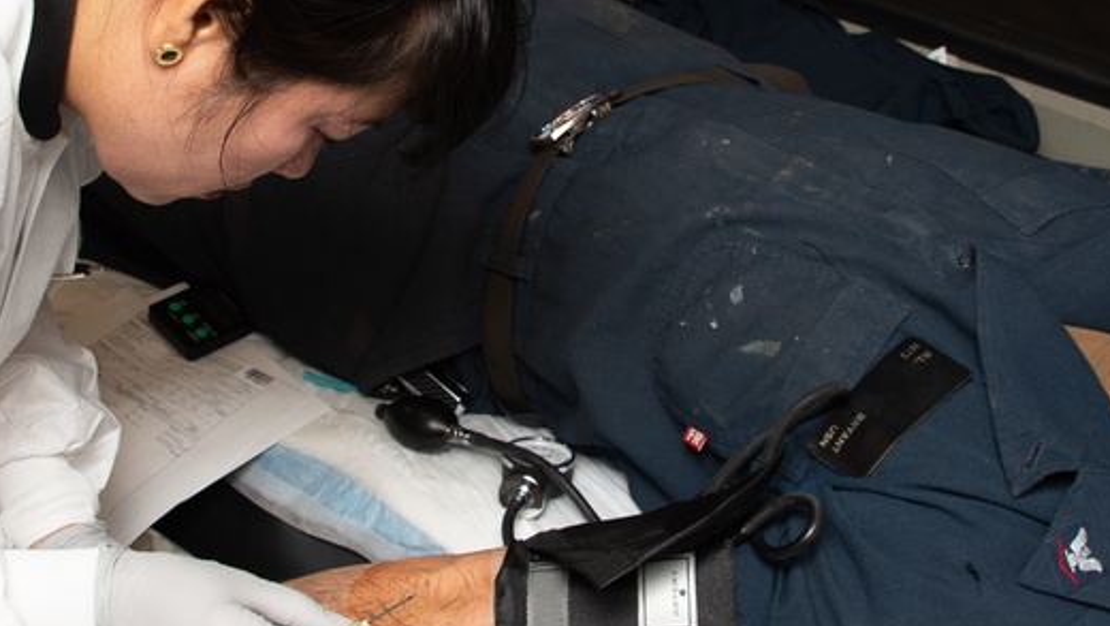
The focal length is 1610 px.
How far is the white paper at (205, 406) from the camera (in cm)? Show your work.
Opposite edges: (74, 274), (214, 483)
Physical span ≈ 25.9 cm
Span in pixels = √((214 − 74)² + (483 − 274)²) = 252 px
Distance = focal length × physical span / span in pixels = 1610 × 25.9 / 252 = 165.5 cm
